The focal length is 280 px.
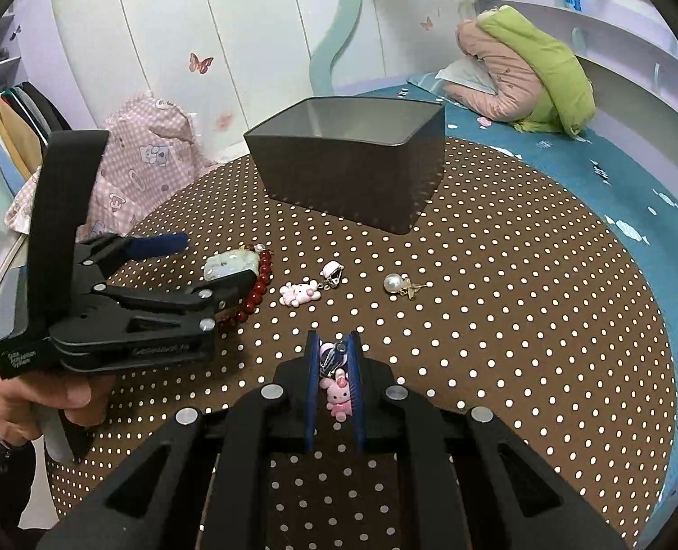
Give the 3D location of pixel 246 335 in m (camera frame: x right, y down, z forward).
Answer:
(-0.057, 0.037, 0.162)

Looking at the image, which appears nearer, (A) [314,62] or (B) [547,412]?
(B) [547,412]

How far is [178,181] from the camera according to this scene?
0.90 metres

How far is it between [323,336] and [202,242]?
155 millimetres

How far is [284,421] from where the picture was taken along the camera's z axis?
7.0 cm

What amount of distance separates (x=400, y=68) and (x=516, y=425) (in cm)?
168.6

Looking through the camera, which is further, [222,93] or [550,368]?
[222,93]

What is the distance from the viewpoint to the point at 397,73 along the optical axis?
1.24 metres

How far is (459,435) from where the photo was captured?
64 millimetres

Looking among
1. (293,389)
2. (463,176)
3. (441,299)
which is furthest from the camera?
(463,176)

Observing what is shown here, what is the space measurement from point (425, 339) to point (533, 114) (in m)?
1.17

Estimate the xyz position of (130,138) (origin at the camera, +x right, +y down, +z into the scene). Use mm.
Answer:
(-716, -470, 670)

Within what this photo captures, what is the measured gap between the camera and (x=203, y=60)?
2.939ft

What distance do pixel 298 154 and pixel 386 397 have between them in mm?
171

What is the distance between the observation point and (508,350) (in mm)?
125

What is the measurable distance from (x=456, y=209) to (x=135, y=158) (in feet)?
3.29

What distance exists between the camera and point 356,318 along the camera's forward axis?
0.515 ft

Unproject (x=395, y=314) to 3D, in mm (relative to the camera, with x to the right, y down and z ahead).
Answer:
(32, 22, 154)

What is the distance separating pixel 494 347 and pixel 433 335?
0.116ft

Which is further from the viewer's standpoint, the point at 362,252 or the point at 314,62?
the point at 314,62

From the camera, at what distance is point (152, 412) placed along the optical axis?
0.439 feet

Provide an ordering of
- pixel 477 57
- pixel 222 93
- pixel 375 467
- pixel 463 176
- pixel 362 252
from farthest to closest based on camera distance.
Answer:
pixel 222 93, pixel 477 57, pixel 463 176, pixel 362 252, pixel 375 467

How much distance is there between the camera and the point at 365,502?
0.305 feet
